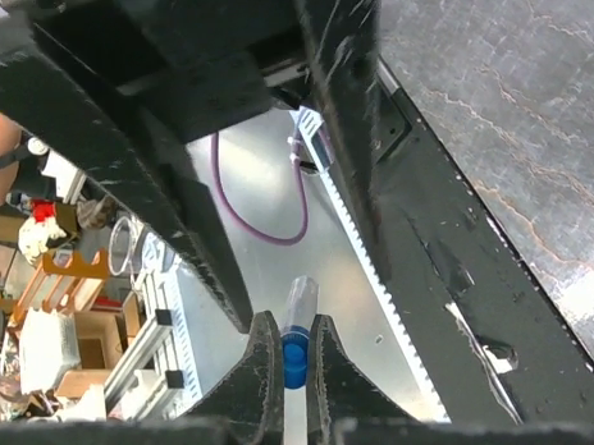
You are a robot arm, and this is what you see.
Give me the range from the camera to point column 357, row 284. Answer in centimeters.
48.4 centimeters
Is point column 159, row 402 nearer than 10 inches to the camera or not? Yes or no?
no
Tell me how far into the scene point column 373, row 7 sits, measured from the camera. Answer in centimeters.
12.6 centimeters
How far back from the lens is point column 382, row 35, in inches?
20.8 inches
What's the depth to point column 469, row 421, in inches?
14.3 inches
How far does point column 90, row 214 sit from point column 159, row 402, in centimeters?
112.8 centimeters
